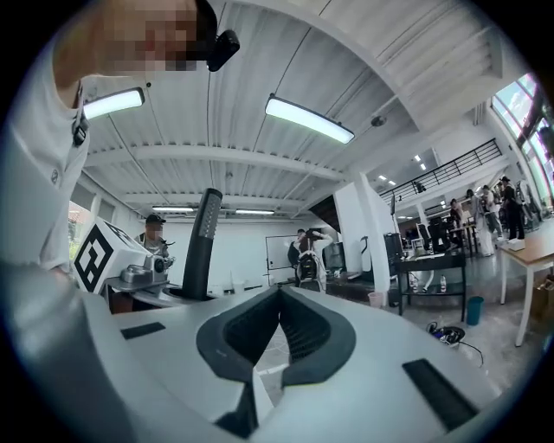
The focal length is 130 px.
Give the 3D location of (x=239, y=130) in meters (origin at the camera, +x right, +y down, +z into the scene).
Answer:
(-0.567, -1.298, 1.546)

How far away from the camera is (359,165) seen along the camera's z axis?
2.33m

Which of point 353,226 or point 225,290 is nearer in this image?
point 353,226

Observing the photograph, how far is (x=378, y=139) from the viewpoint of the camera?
1.74 metres

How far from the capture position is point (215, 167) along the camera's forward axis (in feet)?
7.36

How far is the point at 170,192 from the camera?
2.73 metres

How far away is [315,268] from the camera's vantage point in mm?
1805

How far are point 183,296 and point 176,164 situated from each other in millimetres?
2799

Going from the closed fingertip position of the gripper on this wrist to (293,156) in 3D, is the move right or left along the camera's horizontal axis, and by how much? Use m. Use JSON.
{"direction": "right", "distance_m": 0.239}

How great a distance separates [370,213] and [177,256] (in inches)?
216.43

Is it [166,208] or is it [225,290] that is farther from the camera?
[225,290]

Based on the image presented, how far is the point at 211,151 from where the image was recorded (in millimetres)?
1707

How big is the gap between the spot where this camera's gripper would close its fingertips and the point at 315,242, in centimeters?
197.1

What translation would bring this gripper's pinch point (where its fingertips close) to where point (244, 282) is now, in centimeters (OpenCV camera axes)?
(-115.5, 187.0, 386.5)

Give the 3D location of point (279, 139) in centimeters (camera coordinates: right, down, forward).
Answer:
(-1.6, -129.8, 181.8)

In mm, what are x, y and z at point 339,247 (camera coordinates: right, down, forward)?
(1952, 770, 4039)

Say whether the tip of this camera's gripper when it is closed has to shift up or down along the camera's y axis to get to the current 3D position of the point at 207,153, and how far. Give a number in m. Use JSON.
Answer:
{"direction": "up", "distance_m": 1.103}

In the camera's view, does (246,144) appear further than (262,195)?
No

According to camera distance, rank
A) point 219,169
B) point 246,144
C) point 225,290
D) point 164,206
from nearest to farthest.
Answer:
point 246,144 → point 219,169 → point 164,206 → point 225,290

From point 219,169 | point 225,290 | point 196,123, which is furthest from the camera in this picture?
point 225,290

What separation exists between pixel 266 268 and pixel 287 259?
61.01 inches

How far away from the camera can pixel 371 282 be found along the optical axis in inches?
93.49

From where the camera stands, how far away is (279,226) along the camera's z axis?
210.06 inches

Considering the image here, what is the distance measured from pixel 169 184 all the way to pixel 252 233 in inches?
123.59

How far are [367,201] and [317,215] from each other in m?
2.46

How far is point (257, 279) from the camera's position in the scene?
4509 mm

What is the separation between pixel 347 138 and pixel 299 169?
102.7 cm
